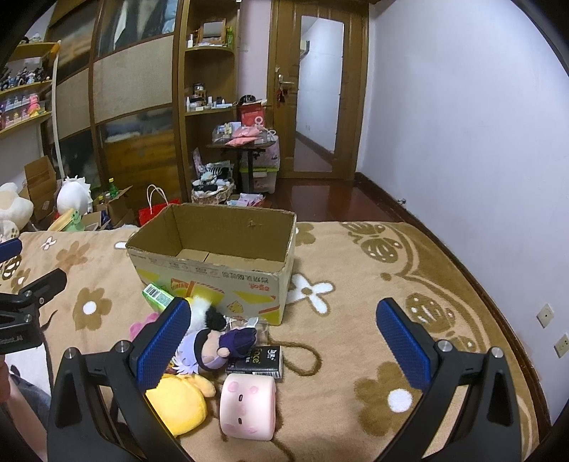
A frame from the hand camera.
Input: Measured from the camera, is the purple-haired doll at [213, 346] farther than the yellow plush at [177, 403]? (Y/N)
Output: Y
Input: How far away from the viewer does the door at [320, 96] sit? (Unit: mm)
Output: The door at [320, 96] sits about 1684 mm away.
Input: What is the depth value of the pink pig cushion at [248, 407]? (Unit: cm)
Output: That's 15.9 cm.
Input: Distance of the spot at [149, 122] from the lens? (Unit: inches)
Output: I'd estimate 44.4 in.
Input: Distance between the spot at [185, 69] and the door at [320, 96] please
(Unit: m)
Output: Around 1.227 m, point to point.
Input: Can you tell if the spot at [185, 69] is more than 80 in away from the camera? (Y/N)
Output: N
